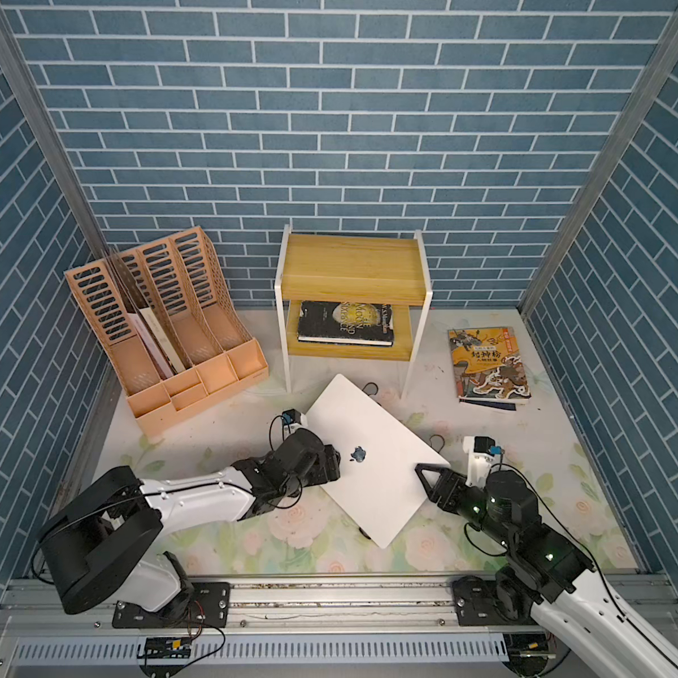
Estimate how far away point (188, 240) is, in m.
1.04
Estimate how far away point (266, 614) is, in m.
0.74
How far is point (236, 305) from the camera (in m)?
1.27
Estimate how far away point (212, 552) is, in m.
0.81
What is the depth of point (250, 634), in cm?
72.7
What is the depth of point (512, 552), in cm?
61.5
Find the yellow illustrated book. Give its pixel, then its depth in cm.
(487, 363), 108.5 cm
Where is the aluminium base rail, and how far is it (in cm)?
(294, 606), 76.4 cm
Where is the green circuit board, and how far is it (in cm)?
(151, 648), 73.1 cm
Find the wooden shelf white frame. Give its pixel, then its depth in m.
(392, 270), 0.842 m
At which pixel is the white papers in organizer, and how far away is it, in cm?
(166, 359), 92.7 cm
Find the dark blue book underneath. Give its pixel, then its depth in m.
(491, 404), 1.022 m
